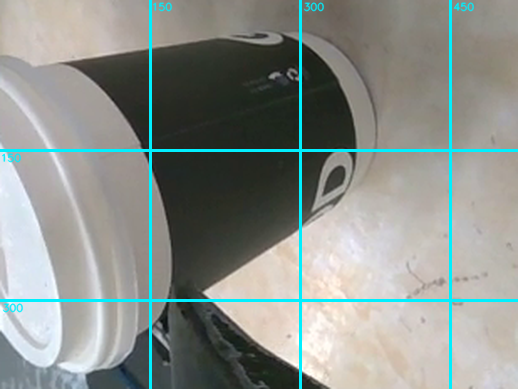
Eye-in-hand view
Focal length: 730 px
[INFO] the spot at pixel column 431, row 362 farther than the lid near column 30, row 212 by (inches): 4.0
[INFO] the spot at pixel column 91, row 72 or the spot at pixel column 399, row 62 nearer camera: spot at pixel column 91, row 72
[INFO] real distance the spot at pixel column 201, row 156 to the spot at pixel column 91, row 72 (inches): 1.4
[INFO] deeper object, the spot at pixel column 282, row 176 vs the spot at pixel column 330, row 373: spot at pixel column 330, row 373
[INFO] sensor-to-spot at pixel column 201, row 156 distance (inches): 7.2
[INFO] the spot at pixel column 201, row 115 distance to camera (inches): 7.4
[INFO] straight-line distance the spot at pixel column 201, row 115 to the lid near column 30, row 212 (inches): 2.1
